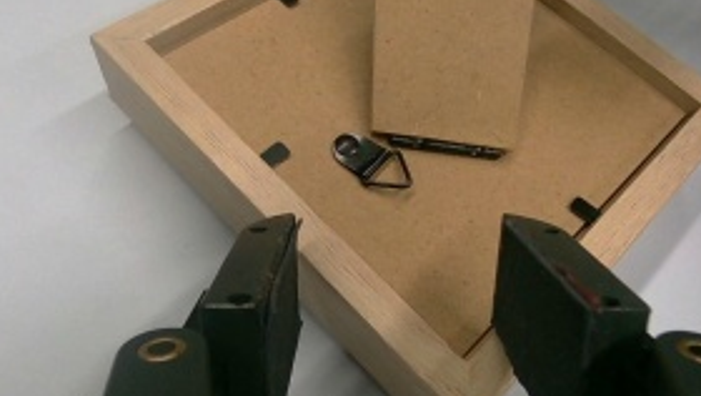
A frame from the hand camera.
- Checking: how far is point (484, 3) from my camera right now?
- approximately 5 in
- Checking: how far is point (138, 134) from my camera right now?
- approximately 6 in
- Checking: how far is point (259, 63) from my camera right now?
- approximately 5 in
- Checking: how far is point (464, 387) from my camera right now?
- approximately 4 in
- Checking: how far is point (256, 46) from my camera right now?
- approximately 6 in
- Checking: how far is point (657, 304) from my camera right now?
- approximately 6 in
